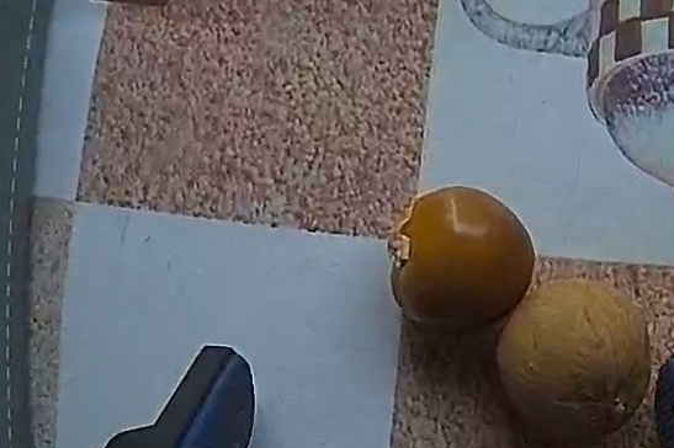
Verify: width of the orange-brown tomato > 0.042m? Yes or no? no
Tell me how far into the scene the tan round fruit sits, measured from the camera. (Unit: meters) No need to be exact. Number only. 0.11
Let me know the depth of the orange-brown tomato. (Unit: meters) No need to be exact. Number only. 0.11
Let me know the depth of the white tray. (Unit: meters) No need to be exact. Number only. 0.12
